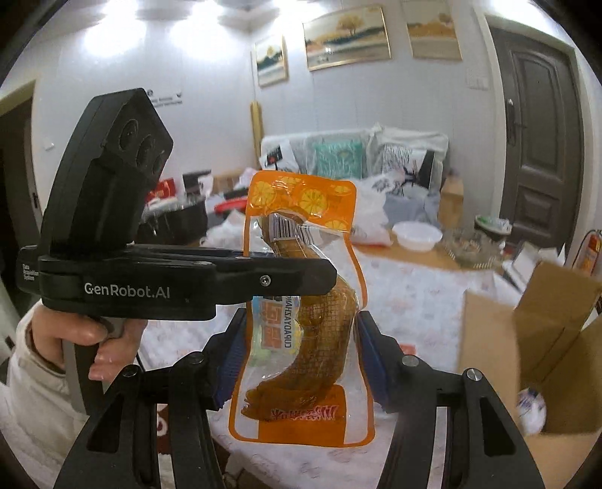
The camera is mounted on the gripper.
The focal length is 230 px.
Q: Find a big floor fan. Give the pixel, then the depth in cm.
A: No big floor fan in view.
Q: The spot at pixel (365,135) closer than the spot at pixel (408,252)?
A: No.
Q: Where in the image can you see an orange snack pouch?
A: (301,320)
